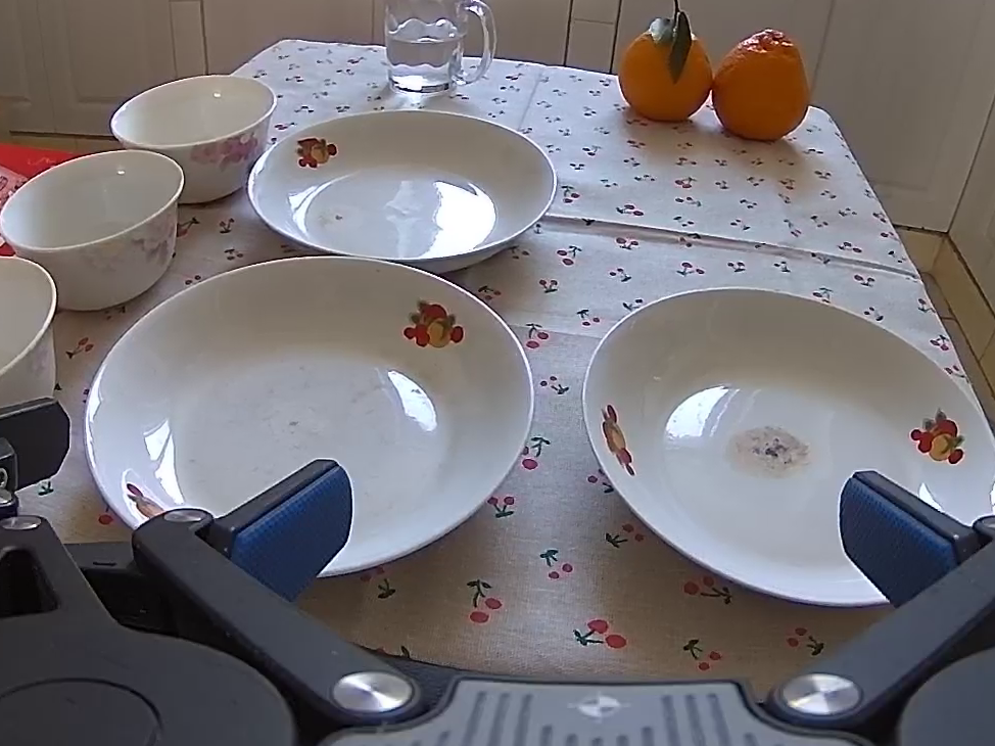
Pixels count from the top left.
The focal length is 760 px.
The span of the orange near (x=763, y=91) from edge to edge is 79 millimetres.
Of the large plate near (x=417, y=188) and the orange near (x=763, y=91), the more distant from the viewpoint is the orange.
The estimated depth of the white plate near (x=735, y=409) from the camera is 338 millimetres.
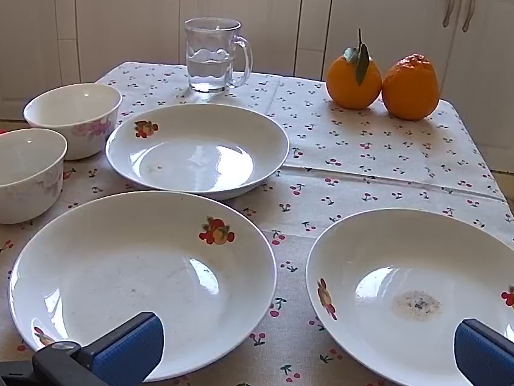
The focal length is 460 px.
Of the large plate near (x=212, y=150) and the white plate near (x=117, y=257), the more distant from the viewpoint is the large plate.
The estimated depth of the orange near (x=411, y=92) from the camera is 590 millimetres.
